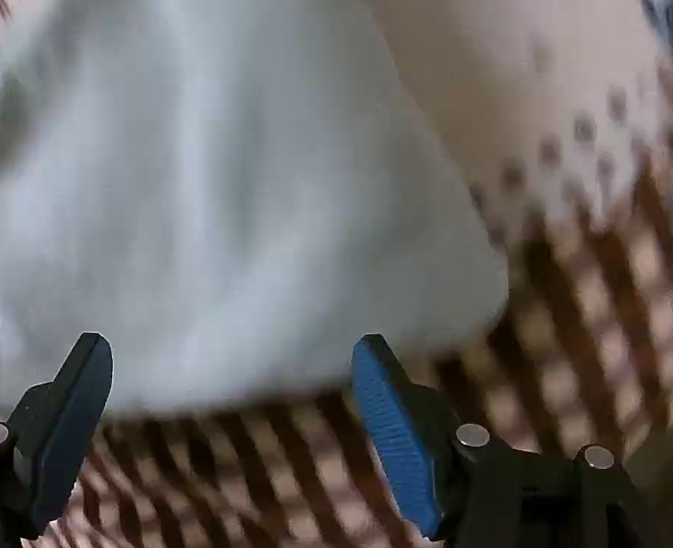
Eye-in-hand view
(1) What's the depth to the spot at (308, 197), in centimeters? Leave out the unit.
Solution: 16.2
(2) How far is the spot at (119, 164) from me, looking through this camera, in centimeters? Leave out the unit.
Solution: 17.6
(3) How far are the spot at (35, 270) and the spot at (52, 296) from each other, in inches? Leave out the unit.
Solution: 0.6
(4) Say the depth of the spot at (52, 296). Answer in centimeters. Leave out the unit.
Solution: 20.0
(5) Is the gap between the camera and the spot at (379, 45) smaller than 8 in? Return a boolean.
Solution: True
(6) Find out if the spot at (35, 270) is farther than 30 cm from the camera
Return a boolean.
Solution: False
